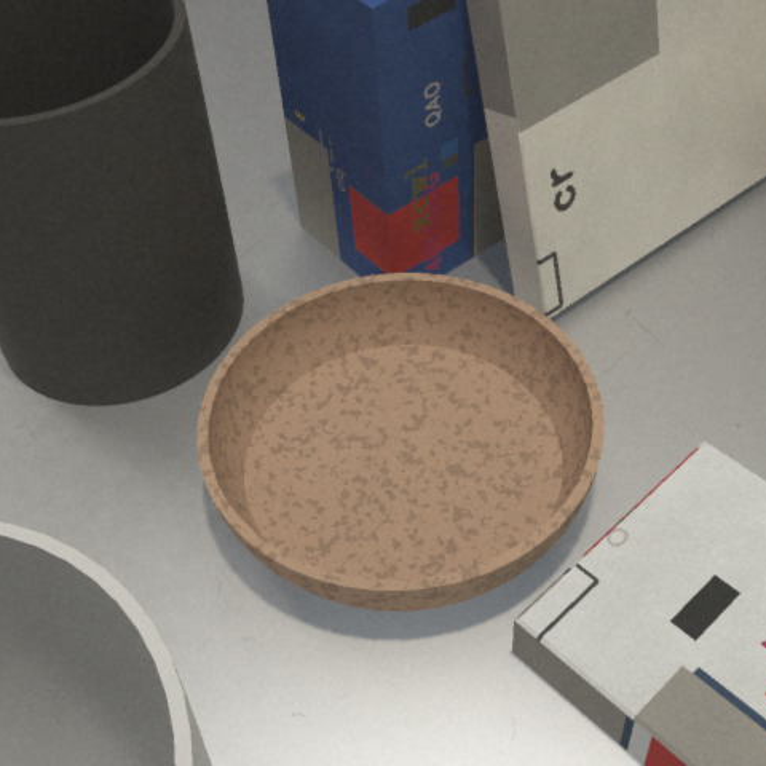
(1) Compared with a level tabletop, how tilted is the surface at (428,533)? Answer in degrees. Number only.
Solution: 0
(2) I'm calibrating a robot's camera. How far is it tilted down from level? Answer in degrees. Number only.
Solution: 49
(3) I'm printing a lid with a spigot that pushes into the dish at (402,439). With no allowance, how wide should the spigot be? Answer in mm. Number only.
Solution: 83
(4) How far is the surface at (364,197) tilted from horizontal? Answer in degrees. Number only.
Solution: 90
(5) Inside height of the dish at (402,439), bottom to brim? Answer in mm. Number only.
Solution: 17
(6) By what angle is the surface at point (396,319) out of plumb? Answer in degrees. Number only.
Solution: 22
